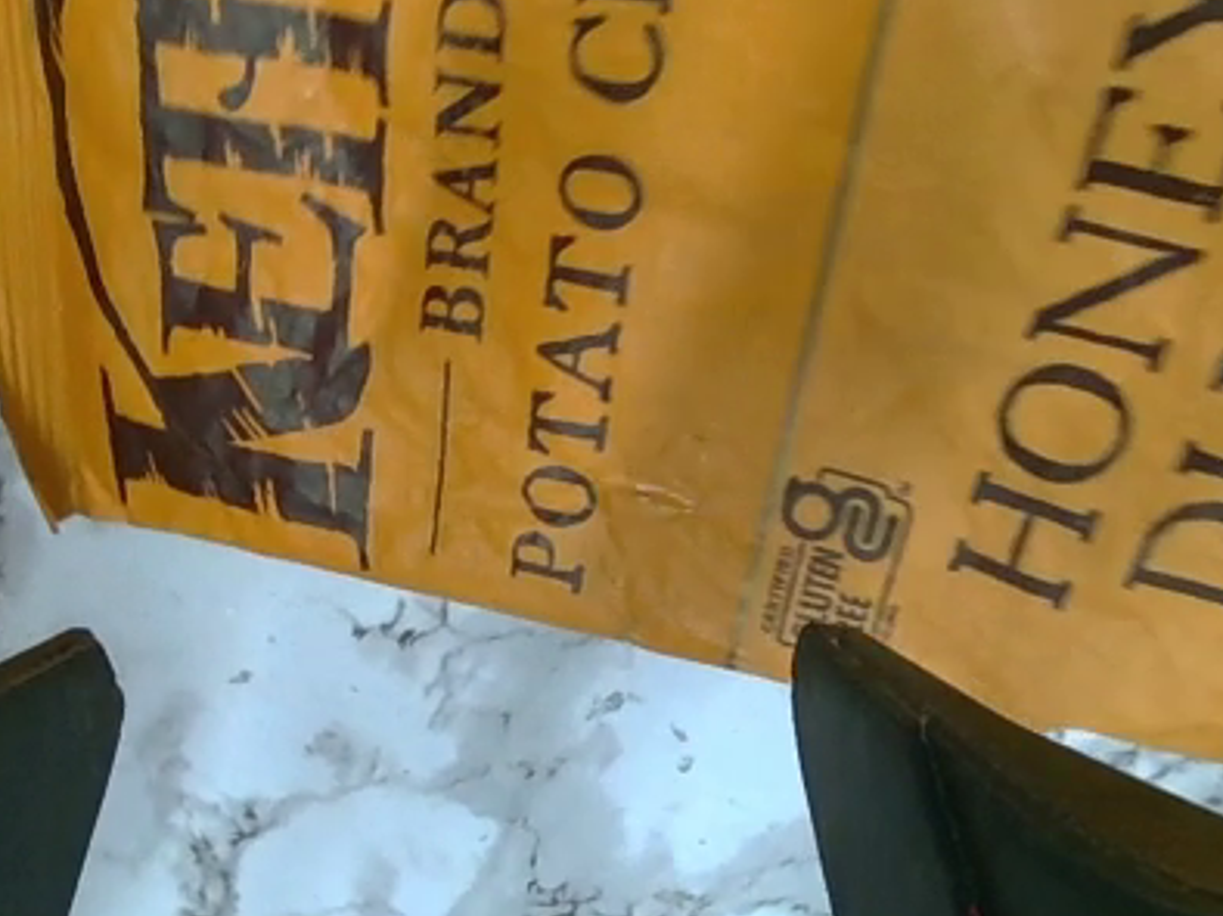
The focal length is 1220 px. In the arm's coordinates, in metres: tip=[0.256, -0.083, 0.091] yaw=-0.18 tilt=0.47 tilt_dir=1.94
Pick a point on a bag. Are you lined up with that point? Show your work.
Bag: at (690, 197)
Where the gripper would land: (559, 448)
Error right in the picture ≈ 0.019 m
Error up in the picture ≈ 0.043 m
Picture right, in the arm's axes = (cos(yaw), sin(yaw)) = (cos(-0.18), sin(-0.18)) = (0.984, -0.179)
Picture up, in the arm's axes = (-sin(yaw), cos(yaw)) = (0.179, 0.984)
Move = error right × picture right + error up × picture up = 0.019 × (0.984, -0.179) + 0.043 × (0.179, 0.984) = (0.026, 0.039) m
Target = tip + move = (0.256, -0.083) + (0.026, 0.039) = (0.282, -0.044) m
Length of the move = √(0.026² + 0.039²) = 0.047 m
Lined up (within 0.02 m)? 0.047 ≥ 0.02, so no
